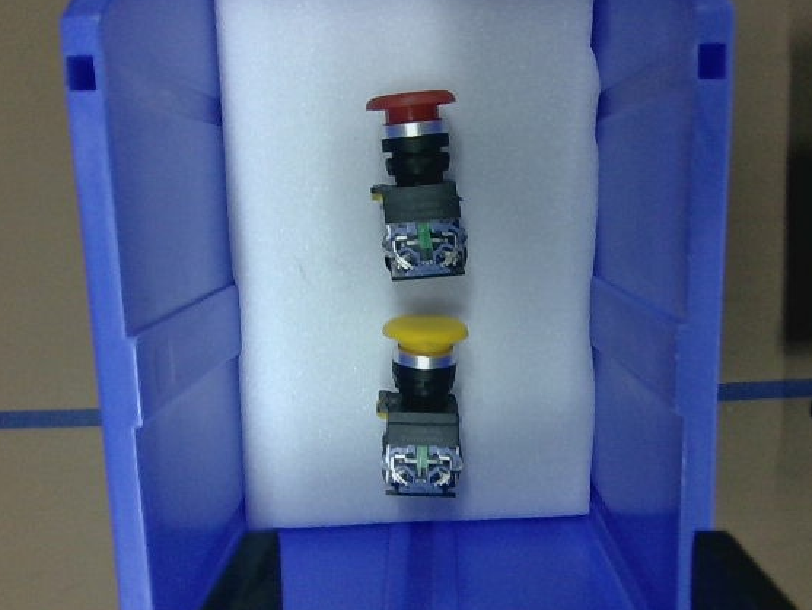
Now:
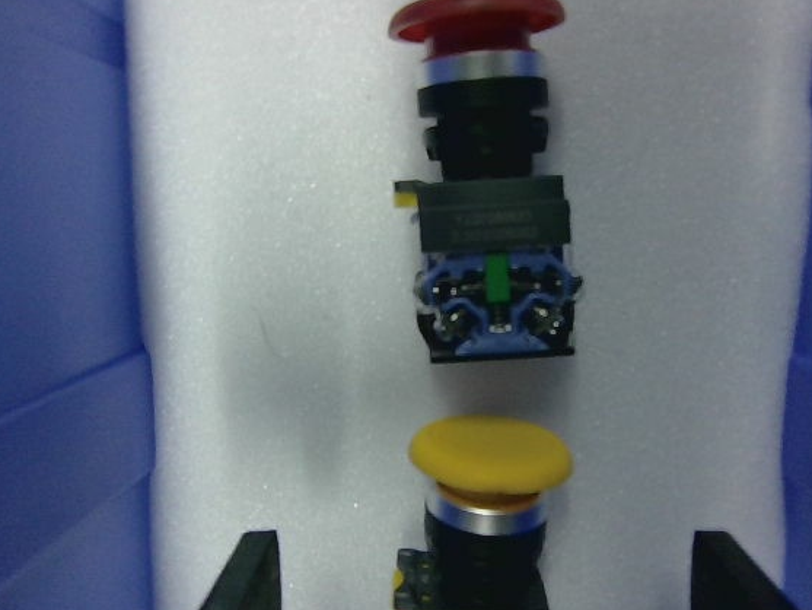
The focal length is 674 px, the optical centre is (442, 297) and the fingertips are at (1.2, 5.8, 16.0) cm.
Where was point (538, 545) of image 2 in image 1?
[452, 376]
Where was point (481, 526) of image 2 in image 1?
[419, 364]
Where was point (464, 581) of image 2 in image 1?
[413, 396]
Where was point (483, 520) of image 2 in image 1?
[420, 360]
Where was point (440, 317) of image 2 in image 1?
[396, 258]
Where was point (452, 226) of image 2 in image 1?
[400, 210]
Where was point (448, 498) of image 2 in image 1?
[402, 352]
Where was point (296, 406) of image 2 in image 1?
[320, 312]
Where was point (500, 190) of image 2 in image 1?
[423, 191]
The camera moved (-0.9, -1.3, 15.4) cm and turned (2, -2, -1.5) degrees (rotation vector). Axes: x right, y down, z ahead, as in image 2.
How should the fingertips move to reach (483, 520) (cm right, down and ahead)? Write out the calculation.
Same point in image 1: (420, 360)
Lens distortion: small
With the camera's turn undone = (420, 360) rotated by (-2, 2, 1.5) degrees = (442, 383)
Parallax in y = 383 - 520 = -137 px
Pixels from centre = 383 - 297 = 86 px
Depth = (focal length × move down - pixels from centre × move ahead) / parallax = (674 × (-1.3) - 86 × 15.4) / (-137) = (-876.2 - 1324.4) / (-137) = -2200.6 / (-137) = 16.1 cm
Right of the camera = (x - centre x) × depth / focal length = (483 - 442) × 16.1 / 674 = 1.0 cm
Down from the camera = (y - centre y) × depth / focal length = (520 - 297) × 16.1 / 674 = 5.3 cm
Offset = (right, down, depth) - fingertips = (1.0, 5.3, 16.1) - (1.2, 5.8, 16.0) = (-0.2, -0.5, 0.1) cm
Is that point where the fingertips would close? yes
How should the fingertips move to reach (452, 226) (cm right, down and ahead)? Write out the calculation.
Same point in image 1: (400, 210)
Lens distortion: small
With the camera's turn undone = (400, 210) rotated by (-2, 2, 1.5) degrees = (426, 233)
Parallax in x = 426 - 452 = -26 px
Pixels from centre = 426 - 442 = -16 px
Depth = (focal length × move right - pixels from centre × move ahead) / parallax = (674 × (-0.9) - (-16) × 15.4) / (-26) = (-606.6 - (-246.4)) / (-26) = -360.2 / (-26) = 13.9 cm
Right of the camera = (x - centre x) × depth / focal length = (452 - 442) × 13.9 / 674 = 0.2 cm
Down from the camera = (y - centre y) × depth / focal length = (226 - 297) × 13.9 / 674 = -1.5 cm
Offset = (right, down, depth) - fingertips = (0.2, -1.5, 13.9) - (1.2, 5.8, 16.0) = (-1.0, -7.3, -2.1) cm
Is that point where the fingertips would close? no
